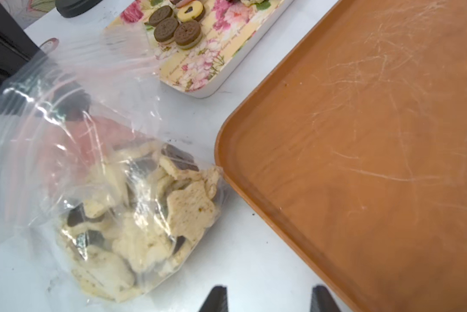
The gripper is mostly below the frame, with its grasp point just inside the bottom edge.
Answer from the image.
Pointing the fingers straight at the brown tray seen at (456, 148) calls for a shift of 4.1 inches to the right and 0.5 inches up.
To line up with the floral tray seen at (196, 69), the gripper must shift left.
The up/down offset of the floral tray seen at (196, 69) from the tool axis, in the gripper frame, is 0.9 inches up.
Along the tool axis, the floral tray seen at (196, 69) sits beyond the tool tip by 8.5 inches.
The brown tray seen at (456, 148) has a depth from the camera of 6.3 inches.
